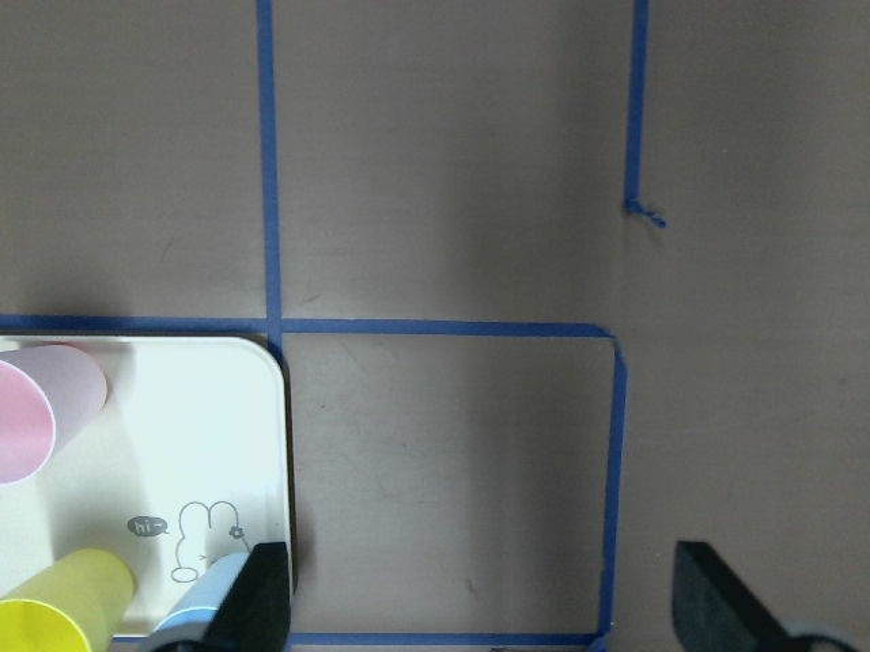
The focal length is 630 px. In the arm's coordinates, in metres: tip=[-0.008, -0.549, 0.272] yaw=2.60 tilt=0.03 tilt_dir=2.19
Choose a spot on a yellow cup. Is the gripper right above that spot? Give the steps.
Yellow cup: at (68, 610)
Spot straight below the gripper: (448, 362)
Gap right in the picture ≈ -0.230 m
Gap up in the picture ≈ -0.130 m
Picture right, in the arm's axes = (cos(yaw), sin(yaw)) = (cos(2.60), sin(2.60)) = (-0.857, 0.516)
Picture up, in the arm's axes = (-sin(yaw), cos(yaw)) = (-0.516, -0.857)
Move = gap right * picture right + gap up * picture up = -0.230 * (-0.857, 0.516) + (-0.130) * (-0.516, -0.857) = (0.264, -0.007) m
Target = tip + move = (-0.008, -0.549) + (0.264, -0.007) = (0.256, -0.556) m
Length of the move = sqrt(0.264^2 + (-0.007)^2) = 0.264 m
Lined up (within 0.02 m)? 0.264 >= 0.02, so no
